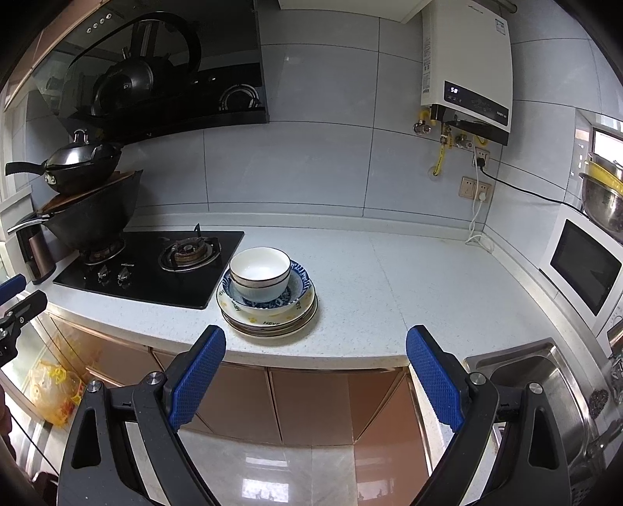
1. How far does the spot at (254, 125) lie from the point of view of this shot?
721 mm.
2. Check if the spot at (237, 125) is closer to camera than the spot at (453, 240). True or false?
True.
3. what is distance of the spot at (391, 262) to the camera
726 mm.
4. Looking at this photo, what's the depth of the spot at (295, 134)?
749 mm.
